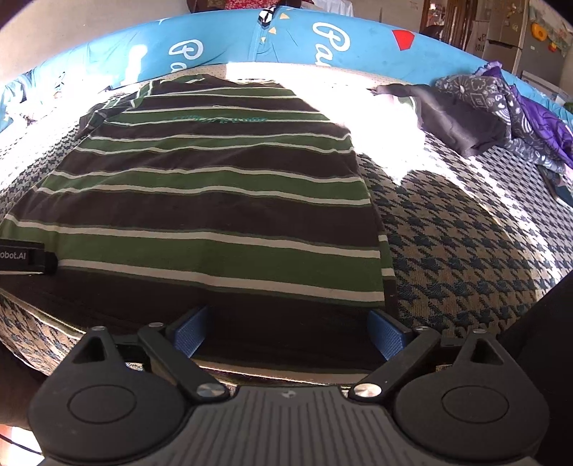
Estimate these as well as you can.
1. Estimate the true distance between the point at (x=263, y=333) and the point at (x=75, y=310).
Around 134 millimetres, point to point.
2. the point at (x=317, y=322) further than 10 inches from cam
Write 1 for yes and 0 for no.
0
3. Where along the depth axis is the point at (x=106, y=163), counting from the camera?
Its depth is about 246 millimetres.
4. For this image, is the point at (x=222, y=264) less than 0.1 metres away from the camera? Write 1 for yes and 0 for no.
0
